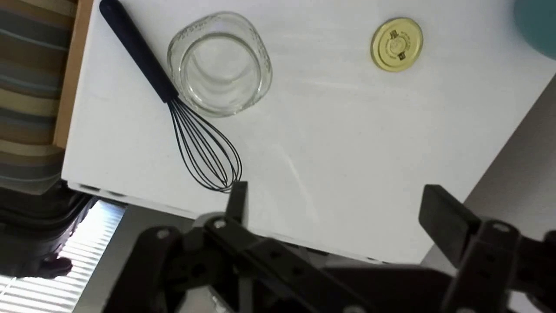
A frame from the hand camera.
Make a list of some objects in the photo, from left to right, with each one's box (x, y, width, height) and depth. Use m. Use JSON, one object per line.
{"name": "striped cushion chair", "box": [0, 0, 76, 194], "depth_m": 0.390}
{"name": "black plastic object", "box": [0, 181, 96, 97], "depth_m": 0.661}
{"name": "black whisk", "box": [99, 0, 143, 193], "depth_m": 0.440}
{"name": "black plastic object", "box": [99, 0, 79, 103], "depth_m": 0.347}
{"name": "clear glass jar", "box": [167, 12, 105, 105], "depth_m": 0.390}
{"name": "gold jar lid", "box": [371, 18, 52, 54], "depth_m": 0.399}

